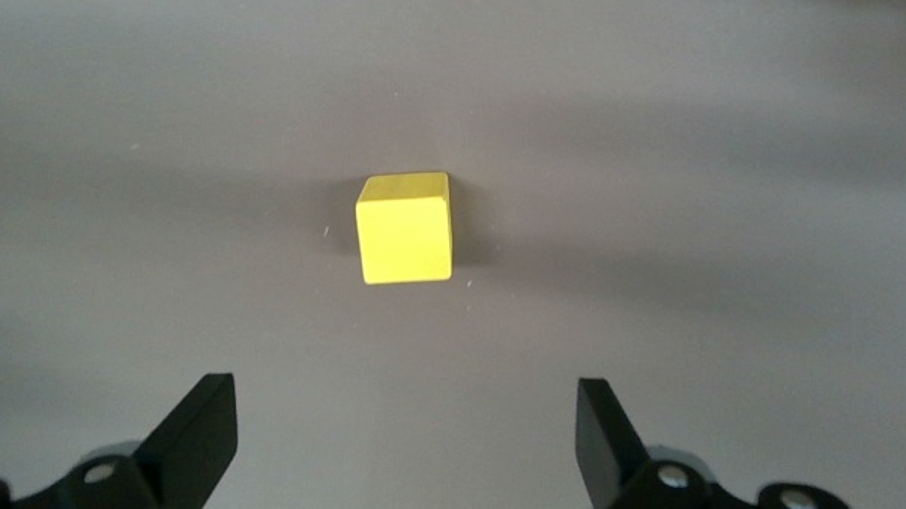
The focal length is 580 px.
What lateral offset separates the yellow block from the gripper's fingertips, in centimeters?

1.4 centimetres left

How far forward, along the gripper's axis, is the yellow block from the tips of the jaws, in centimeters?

15.5 centimetres

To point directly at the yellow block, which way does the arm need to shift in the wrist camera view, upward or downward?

up

